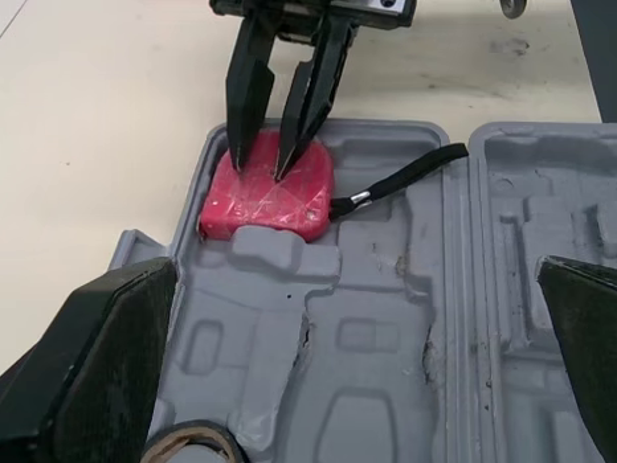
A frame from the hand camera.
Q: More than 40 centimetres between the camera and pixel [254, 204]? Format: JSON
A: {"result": false}
